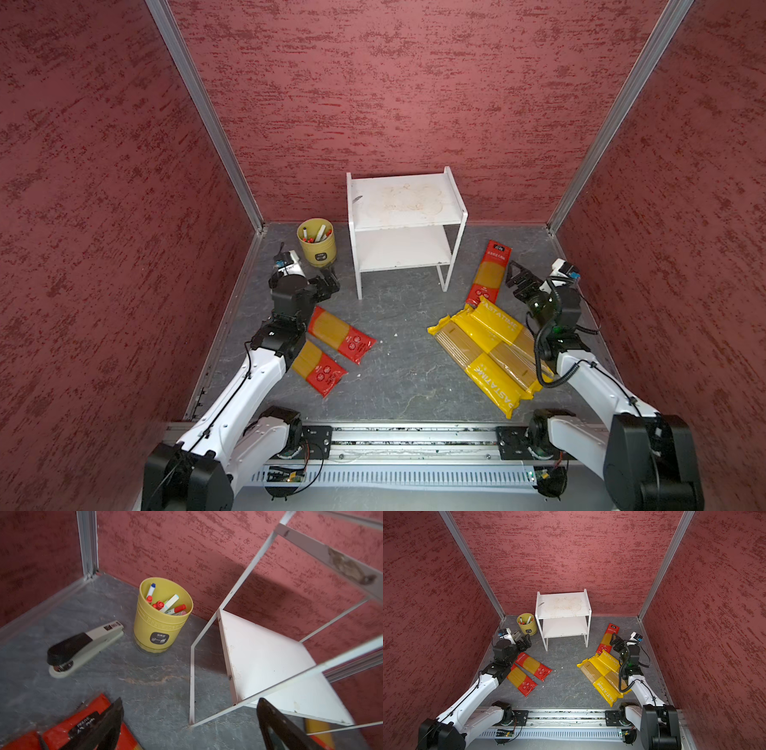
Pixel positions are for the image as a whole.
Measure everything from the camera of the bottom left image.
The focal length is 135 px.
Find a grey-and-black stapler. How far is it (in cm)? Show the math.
Location: (83, 647)
Edges: (76, 634), (92, 658)
Span in the image = √((92 - 76)² + (658 - 634)²) = 29 px
True span ≈ 6.0 cm
Depth = focal length × true span / span in the image = 135 × 6.0 / 29 = 27.9 cm
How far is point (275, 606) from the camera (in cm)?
49.7
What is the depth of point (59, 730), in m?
0.195
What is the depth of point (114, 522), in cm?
39.8
